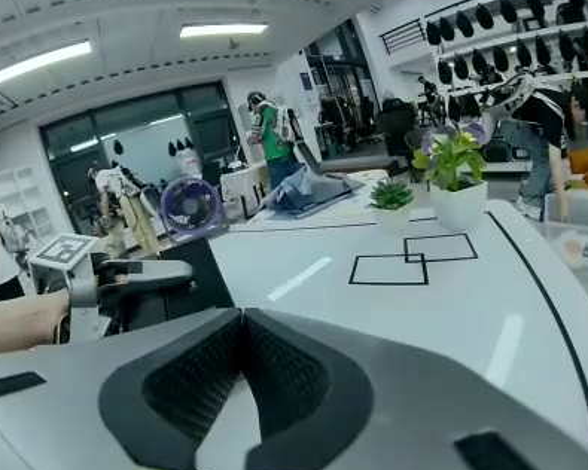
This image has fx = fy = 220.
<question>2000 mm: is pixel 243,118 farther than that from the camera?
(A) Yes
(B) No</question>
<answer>A</answer>
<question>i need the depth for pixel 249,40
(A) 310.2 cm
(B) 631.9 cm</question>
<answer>A</answer>
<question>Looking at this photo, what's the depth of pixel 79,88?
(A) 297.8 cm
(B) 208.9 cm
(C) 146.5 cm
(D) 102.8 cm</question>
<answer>B</answer>
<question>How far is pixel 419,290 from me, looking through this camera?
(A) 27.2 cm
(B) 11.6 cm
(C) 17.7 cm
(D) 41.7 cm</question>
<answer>A</answer>
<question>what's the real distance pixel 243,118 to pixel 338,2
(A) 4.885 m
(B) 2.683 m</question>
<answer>B</answer>
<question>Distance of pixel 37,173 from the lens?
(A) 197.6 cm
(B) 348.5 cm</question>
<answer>A</answer>
